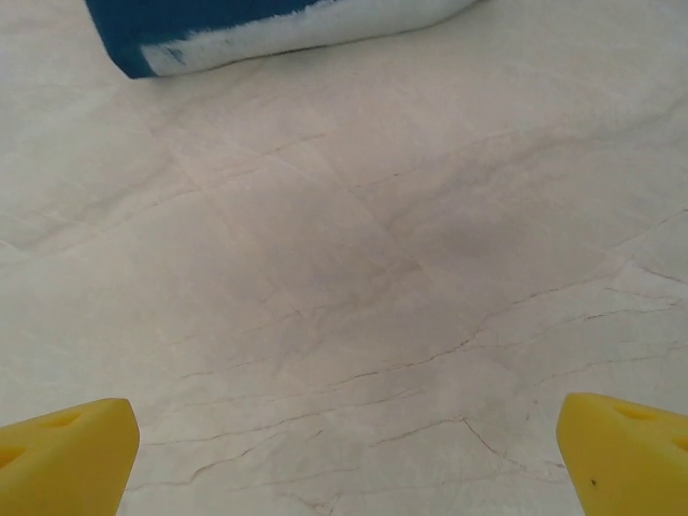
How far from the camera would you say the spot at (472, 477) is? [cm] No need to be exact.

16 cm

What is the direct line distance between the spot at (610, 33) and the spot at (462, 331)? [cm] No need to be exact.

17 cm

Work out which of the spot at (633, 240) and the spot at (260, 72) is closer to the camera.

the spot at (633, 240)

